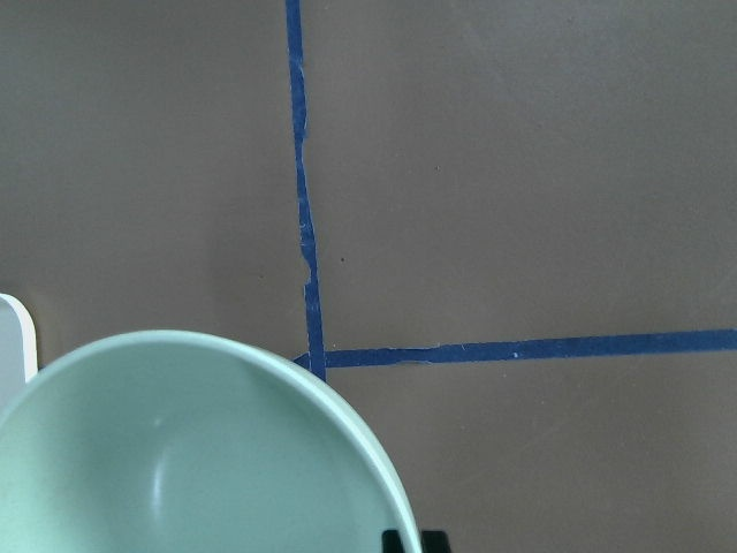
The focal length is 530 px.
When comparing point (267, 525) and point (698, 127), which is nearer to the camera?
point (267, 525)

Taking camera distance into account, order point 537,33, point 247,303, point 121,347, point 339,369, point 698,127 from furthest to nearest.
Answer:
1. point 247,303
2. point 339,369
3. point 537,33
4. point 698,127
5. point 121,347

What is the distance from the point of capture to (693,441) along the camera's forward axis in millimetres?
251

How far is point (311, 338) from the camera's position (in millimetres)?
317

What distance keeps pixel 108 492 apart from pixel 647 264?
25.3 cm

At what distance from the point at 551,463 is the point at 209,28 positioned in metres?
0.331

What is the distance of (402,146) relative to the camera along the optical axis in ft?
0.984

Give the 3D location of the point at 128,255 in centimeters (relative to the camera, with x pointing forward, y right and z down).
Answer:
(36.4, -16.5, -1.3)

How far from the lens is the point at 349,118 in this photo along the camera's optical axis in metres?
0.311

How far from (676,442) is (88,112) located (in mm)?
418

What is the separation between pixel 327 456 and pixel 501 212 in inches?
6.22

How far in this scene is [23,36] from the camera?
40.2cm

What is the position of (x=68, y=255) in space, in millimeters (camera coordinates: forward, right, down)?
(382, -217, -14)

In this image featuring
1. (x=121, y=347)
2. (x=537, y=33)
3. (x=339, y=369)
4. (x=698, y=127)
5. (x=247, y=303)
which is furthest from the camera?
(x=247, y=303)

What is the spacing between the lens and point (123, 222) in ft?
1.200

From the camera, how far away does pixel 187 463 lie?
19.4 centimetres

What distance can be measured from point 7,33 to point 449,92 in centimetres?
35.4

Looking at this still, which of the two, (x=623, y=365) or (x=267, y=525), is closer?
(x=267, y=525)

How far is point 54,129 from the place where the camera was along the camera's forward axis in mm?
389

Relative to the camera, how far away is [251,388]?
19.3cm

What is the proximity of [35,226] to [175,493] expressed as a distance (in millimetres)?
292

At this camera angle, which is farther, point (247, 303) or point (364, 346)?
point (247, 303)

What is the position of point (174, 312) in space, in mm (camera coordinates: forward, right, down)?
(351, -129, 25)
